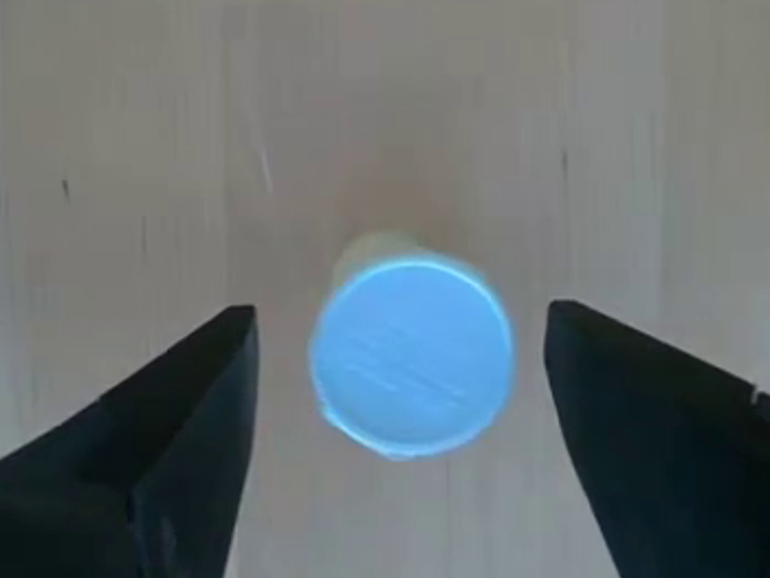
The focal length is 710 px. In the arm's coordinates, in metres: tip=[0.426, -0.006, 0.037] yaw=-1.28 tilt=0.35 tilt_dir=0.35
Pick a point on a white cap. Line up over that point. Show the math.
White cap: at (414, 341)
Where the gripper would land: (411, 339)
Error right in the image ~ -0.001 m
Error up in the image ~ 0.003 m
Image right, in the arm's axes = (cos(yaw), sin(yaw)) = (cos(-1.28), sin(-1.28)) = (0.287, -0.958)
Image up, in the arm's axes = (-sin(yaw), cos(yaw)) = (0.958, 0.287)
Move = error right * image right + error up * image up = -0.001 * (0.287, -0.958) + 0.003 * (0.958, 0.287) = (0.003, 0.002) m
Target = tip + move = (0.426, -0.006) + (0.003, 0.002) = (0.429, -0.004) m
Length of the move = sqrt(0.003**2 + 0.002**2) = 0.004 m
Lined up before moving (within 0.02 m)? 0.004 < 0.02, so yes
